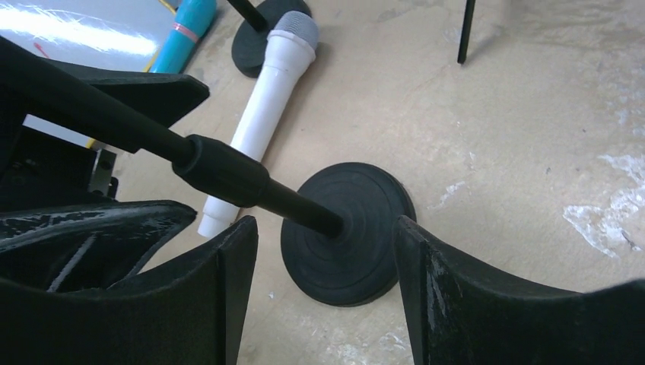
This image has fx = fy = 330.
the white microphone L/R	left
